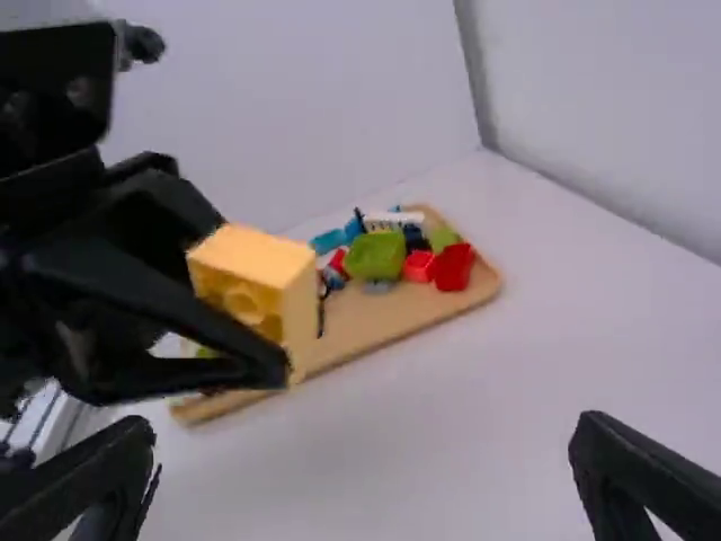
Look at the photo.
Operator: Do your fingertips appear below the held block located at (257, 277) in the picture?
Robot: Yes.
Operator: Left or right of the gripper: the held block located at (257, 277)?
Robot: The answer is left.
